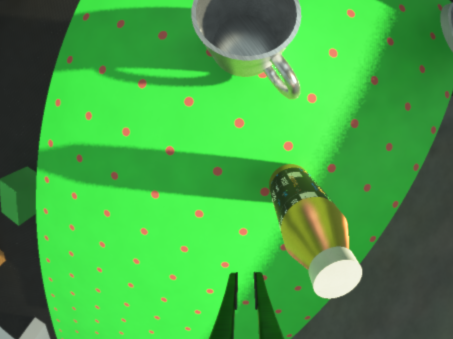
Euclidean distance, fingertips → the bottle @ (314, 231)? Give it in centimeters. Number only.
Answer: 5.1
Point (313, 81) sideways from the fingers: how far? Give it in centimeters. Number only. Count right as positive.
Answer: 7.4
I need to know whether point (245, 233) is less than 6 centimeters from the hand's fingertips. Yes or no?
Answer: no
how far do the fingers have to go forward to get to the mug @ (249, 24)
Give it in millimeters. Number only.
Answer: 133
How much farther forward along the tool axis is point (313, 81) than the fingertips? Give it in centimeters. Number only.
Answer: 13.8
